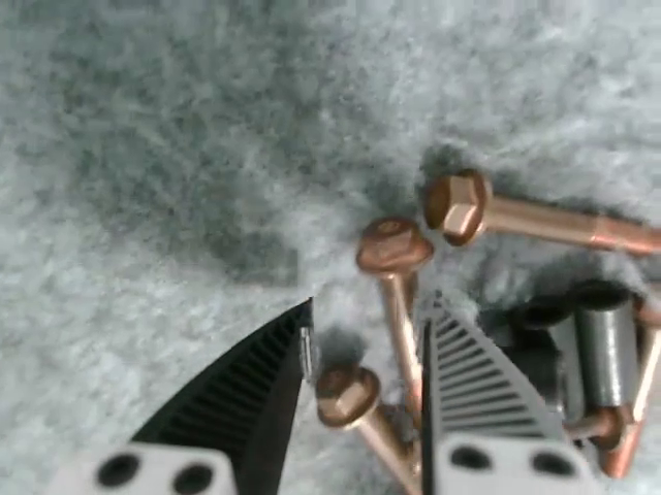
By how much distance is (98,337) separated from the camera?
121 mm

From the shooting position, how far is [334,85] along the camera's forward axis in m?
0.114

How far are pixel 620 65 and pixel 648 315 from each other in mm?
72

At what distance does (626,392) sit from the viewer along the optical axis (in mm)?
140

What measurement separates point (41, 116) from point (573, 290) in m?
0.150

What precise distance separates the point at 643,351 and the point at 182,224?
142mm

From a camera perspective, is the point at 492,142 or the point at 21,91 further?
the point at 492,142

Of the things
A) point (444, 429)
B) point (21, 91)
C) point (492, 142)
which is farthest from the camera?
point (492, 142)

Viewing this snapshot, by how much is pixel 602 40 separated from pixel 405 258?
78 millimetres

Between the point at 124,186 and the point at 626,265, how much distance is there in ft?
0.478

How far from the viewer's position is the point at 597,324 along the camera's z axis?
13.3 centimetres

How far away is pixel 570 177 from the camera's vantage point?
133mm

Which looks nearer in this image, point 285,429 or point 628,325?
point 285,429

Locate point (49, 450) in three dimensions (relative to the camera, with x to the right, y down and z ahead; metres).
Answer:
(-0.077, 0.055, 0.127)

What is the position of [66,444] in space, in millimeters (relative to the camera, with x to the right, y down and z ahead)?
(-72, 54, 127)

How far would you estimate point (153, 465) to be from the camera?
7.3 centimetres

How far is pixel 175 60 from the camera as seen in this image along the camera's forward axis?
0.107 m

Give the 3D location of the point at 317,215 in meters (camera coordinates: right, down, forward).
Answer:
(-0.003, -0.008, 0.123)

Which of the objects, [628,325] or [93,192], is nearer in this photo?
[93,192]

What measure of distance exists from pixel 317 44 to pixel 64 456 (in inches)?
5.03

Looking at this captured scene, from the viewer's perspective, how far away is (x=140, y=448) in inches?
3.02

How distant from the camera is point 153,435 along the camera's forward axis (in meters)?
0.082

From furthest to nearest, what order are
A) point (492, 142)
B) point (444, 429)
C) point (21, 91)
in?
point (492, 142) → point (21, 91) → point (444, 429)
